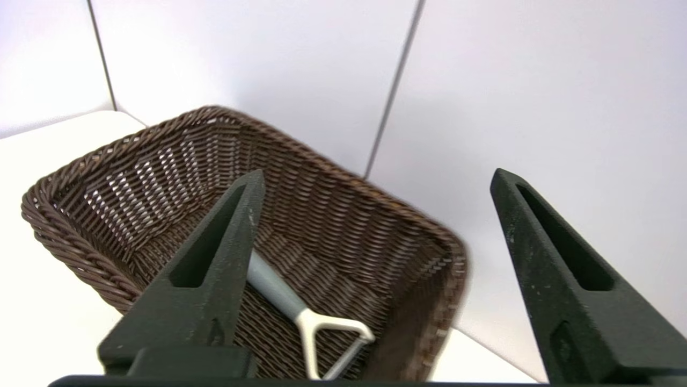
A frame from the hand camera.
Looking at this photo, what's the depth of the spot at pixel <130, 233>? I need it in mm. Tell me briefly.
310 mm, roughly.
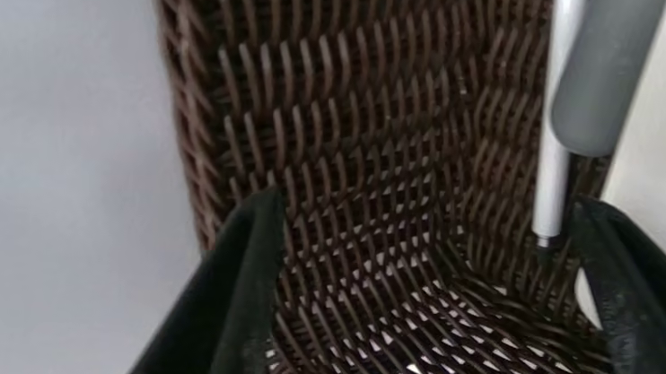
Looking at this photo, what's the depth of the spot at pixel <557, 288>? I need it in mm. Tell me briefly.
199 mm, roughly.
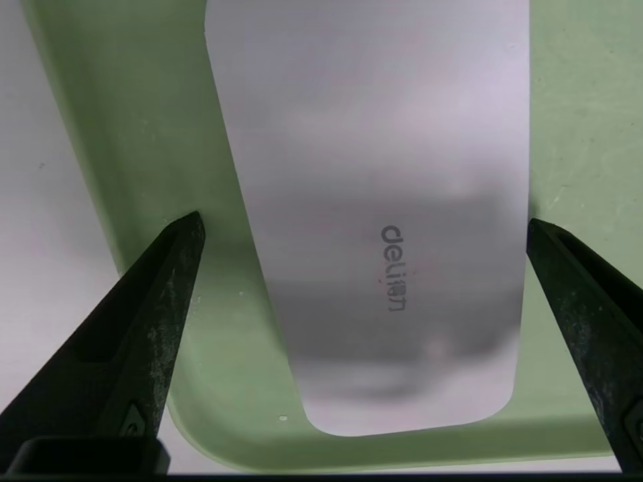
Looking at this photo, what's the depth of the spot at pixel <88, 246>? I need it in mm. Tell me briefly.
133 mm, roughly.
